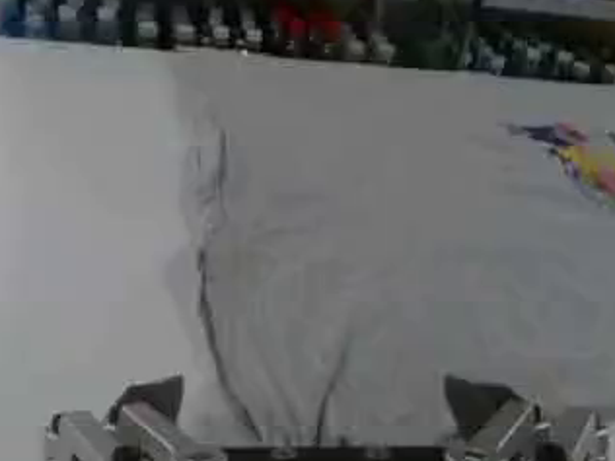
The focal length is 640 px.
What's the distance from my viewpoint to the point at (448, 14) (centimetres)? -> I'd say 126.4 centimetres.
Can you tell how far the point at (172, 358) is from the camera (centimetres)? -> Looks like 25.5 centimetres.
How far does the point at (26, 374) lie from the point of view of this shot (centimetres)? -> I'd estimate 23.5 centimetres.
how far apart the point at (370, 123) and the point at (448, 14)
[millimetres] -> Somewhere around 883 millimetres.
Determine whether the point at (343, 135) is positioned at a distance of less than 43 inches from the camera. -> yep
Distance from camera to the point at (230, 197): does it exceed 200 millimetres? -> yep
